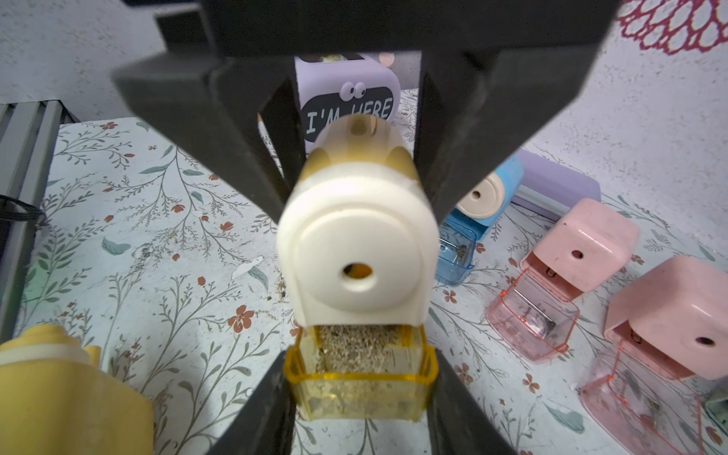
How much lateral travel brings the tool tip in line with the yellow pencil sharpener at pixel column 375, row 383 in cm? 0.4 right
Work out how far the yellow pencil sharpener at pixel column 375, row 383 is from the camera's viewpoint. Give it in cm. 8.1
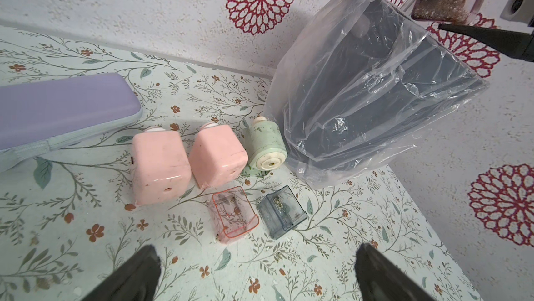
How much lateral travel brings the tool tip in line with the purple pencil case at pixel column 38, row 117 in cm? 24.3 left
Work out how far the purple pencil case is from the camera's viewpoint. Give it in cm. 22.7
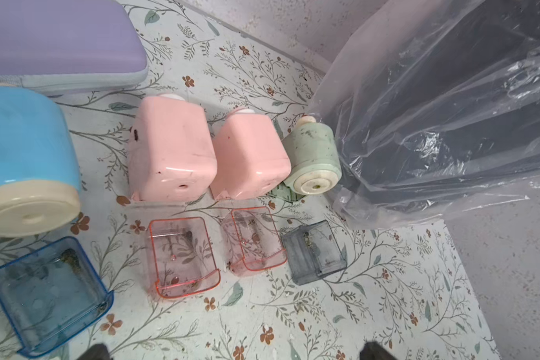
How much lateral travel brings the tool tip in line with the purple case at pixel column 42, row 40 in cm? 15.3 left
Work out how far the purple case is from the camera's viewpoint. Give it in cm. 20.2
